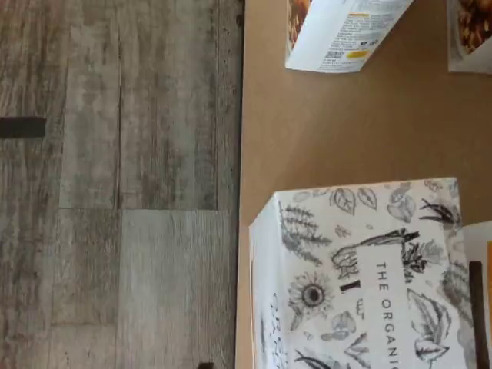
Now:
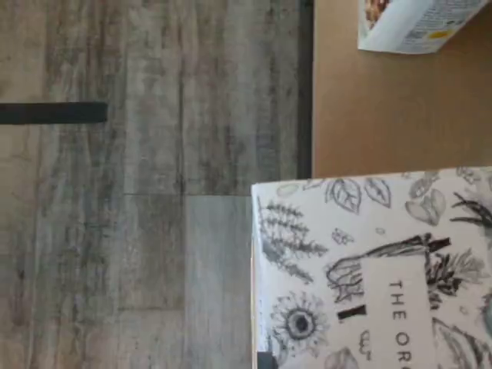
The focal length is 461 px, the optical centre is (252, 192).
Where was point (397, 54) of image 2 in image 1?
[321, 73]
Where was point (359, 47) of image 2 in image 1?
[286, 66]
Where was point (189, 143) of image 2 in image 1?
[127, 157]
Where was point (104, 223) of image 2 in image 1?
[39, 237]
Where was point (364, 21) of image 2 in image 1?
[288, 41]
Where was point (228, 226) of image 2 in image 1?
[165, 240]
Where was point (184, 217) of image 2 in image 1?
[121, 231]
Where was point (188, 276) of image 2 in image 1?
[123, 290]
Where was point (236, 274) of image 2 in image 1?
[172, 288]
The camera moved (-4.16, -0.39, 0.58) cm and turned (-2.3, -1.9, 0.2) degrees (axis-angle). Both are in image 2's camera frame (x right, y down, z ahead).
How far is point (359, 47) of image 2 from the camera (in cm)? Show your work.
Match in image 1: (286, 66)
Lens distortion: small
With the camera's turn undone = (286, 66) rotated by (2.3, 1.9, -0.2) degrees = (301, 45)
Disparity in x = 301 − 359 = -58 px
Pixels from centre = 301 − 252 = 49 px
Depth = (focal length × move right − pixels from centre × move ahead) / disparity = (461 × (-4.16) − 49 × 0.58) / (-58) = (-1917.76 − 28.42) / (-58) = -1946.18 / (-58) = 33.6 cm
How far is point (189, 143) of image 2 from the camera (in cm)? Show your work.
Match in image 1: (127, 157)
Lens distortion: small
With the camera's turn undone = (127, 157) rotated by (2.3, 1.9, -0.2) degrees = (143, 139)
Disparity in x = 143 − 189 = -46 px
Pixels from centre = 143 − 252 = -109 px
Depth = (focal length × move right − pixels from centre × move ahead) / disparity = (461 × (-4.16) − (-109) × 0.58) / (-46) = (-1917.76 − (-63.22)) / (-46) = -1854.54 / (-46) = 40.3 cm
